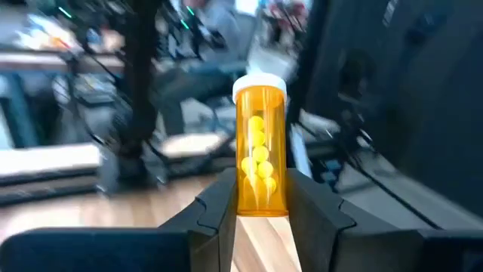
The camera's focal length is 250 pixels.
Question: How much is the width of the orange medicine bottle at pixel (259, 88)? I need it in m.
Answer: 0.020m

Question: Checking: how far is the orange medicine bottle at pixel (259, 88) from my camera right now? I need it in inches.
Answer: 4.1in

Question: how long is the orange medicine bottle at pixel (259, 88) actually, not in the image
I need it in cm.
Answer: 6.0cm

